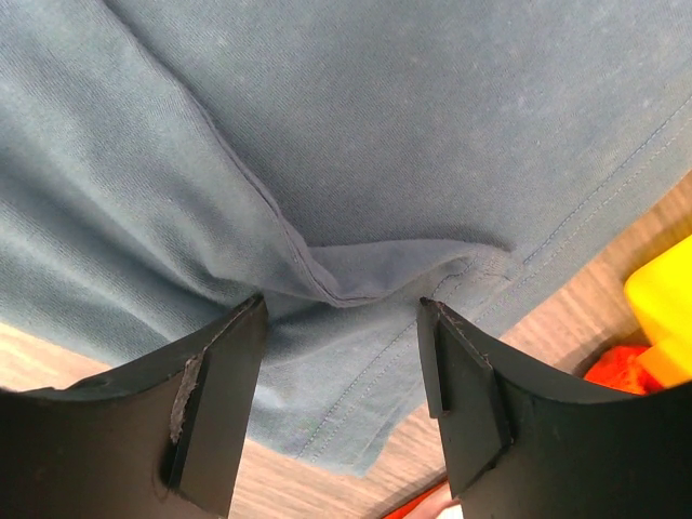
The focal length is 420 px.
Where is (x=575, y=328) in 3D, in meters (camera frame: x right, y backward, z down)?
(0.098, -0.180, 0.030)

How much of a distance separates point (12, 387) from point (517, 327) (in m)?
0.19

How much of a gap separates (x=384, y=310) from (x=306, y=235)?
40mm

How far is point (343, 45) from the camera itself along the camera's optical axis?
11.3 centimetres

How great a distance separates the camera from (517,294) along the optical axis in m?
0.16

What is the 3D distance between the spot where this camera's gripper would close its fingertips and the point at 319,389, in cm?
3.8

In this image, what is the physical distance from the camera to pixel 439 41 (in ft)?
0.38

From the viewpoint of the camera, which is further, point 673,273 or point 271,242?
point 673,273

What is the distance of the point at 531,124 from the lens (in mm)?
133

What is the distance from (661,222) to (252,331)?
15.7cm

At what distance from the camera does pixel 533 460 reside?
0.06 m

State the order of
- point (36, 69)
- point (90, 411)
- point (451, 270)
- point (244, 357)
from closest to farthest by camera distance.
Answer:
point (90, 411) → point (36, 69) → point (244, 357) → point (451, 270)

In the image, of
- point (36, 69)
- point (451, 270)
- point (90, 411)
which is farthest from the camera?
point (451, 270)

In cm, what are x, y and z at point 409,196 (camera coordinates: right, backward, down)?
(2.0, -13.5, -2.0)

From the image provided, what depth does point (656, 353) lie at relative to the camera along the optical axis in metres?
0.17

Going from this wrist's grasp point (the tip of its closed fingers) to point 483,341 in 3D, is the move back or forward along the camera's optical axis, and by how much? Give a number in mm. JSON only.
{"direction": "back", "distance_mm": 47}

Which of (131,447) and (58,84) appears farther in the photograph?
(58,84)

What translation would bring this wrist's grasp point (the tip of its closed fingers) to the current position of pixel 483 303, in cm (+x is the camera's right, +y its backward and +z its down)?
(5.5, -1.2, -0.1)

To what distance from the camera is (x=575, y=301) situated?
0.567 feet

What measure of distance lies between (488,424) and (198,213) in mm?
94

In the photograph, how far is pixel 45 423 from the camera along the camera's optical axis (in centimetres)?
4.7

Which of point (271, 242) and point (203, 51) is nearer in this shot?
point (203, 51)

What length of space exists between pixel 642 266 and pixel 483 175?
3.42 inches

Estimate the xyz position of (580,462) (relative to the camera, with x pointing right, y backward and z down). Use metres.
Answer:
(0.030, -0.055, 0.026)

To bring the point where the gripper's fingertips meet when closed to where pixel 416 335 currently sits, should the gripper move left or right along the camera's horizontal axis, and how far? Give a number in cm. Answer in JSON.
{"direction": "right", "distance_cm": 2.9}

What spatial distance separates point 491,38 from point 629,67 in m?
0.05

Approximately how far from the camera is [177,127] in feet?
0.37
